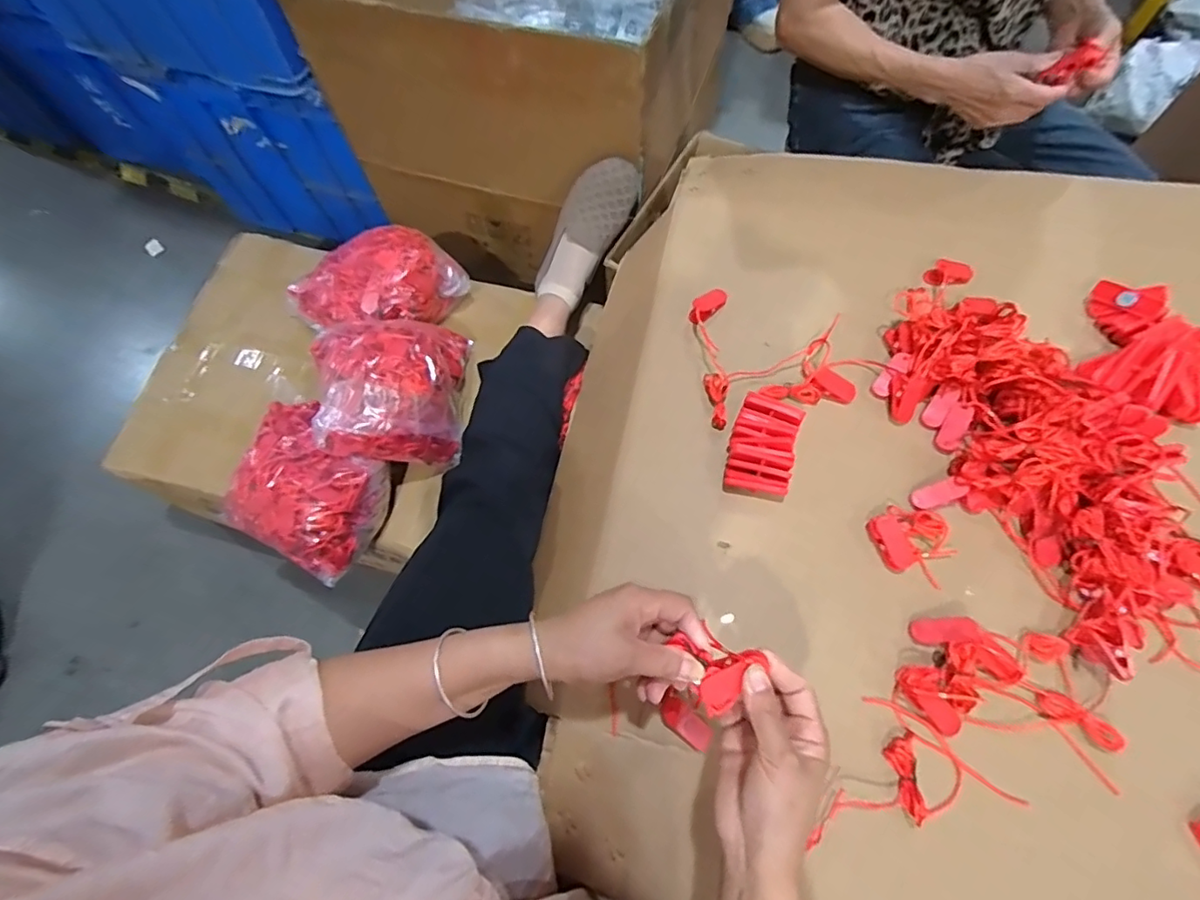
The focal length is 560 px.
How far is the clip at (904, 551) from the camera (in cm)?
50.9
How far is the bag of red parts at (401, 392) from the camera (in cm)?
73.9
